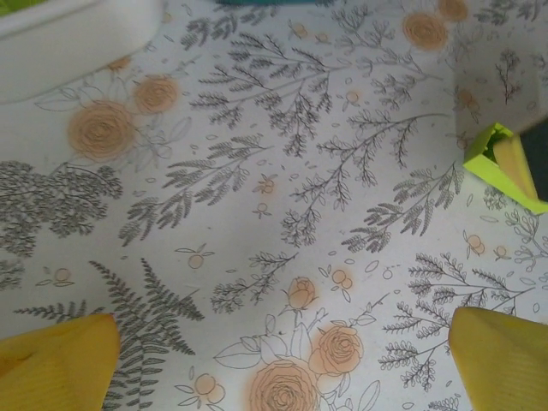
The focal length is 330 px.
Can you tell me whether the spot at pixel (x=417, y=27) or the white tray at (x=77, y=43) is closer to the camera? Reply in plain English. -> The closer one is the white tray at (x=77, y=43).
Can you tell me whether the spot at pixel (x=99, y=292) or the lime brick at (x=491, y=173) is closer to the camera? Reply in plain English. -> The closer one is the spot at pixel (x=99, y=292).
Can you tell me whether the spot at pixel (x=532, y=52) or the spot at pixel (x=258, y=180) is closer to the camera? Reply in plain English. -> The closer one is the spot at pixel (x=258, y=180).
